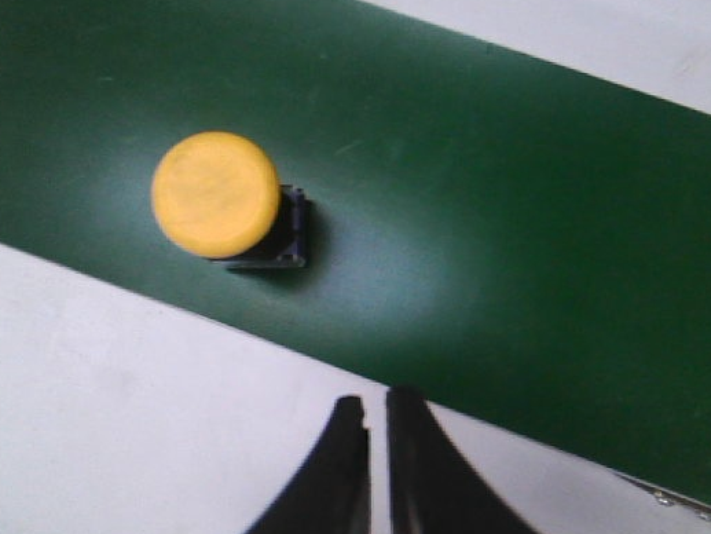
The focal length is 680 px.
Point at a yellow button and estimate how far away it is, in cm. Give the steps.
Location: (215, 180)
Edge pixels: (151, 195), (279, 195)
Apparent size = 279 − 151 = 128 px
Real size ≈ 3.5 cm
Distance from the camera = focal length × real size / apparent size = 680 × 3.5 / 128 = 18.6 cm
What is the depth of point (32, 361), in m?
0.341
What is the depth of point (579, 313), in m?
0.266
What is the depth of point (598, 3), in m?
0.352
